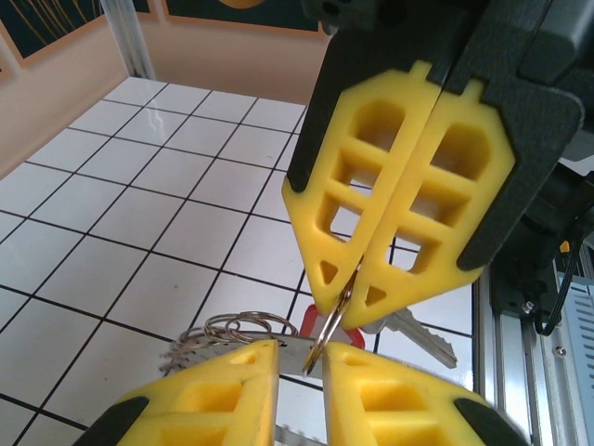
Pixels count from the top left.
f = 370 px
Query: Ranking pixel [423, 183] and pixel [115, 41] by distance from the camera, which comes out farther? Tell me briefly.
Result: Looks like pixel [115, 41].
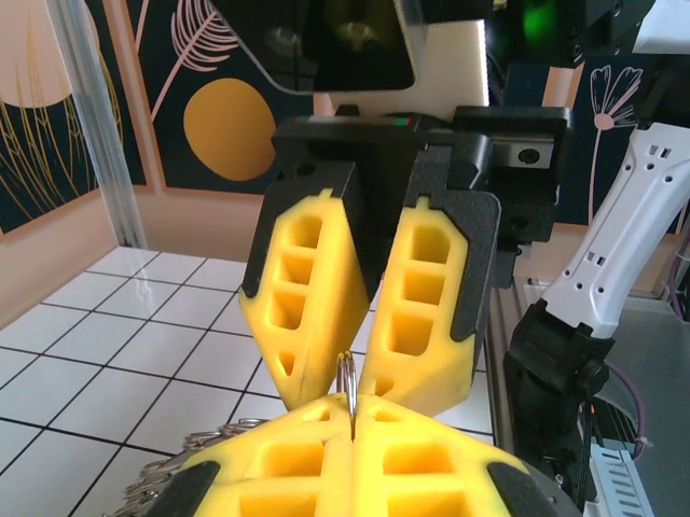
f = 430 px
Query: Ranking pixel [588, 269] and pixel [431, 332] by distance from the camera, which comes out farther? Tell me briefly.
Result: Looks like pixel [588, 269].
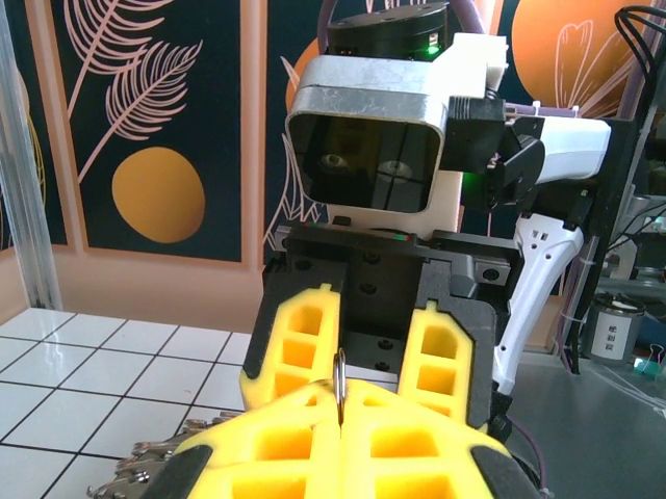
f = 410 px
Query: Ranking pixel [170, 110] and pixel [293, 316] by distance from the camera, which comes out farther? Tell me briefly.
Result: Looks like pixel [170, 110].
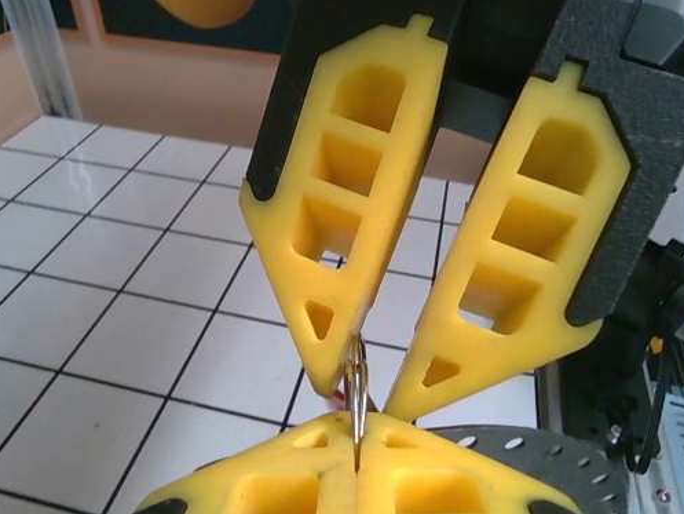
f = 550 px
Query: Ranking pixel [209, 288] and pixel [633, 112] by distance from the camera, which comes out farther? Tell me briefly.
Result: Looks like pixel [209, 288].
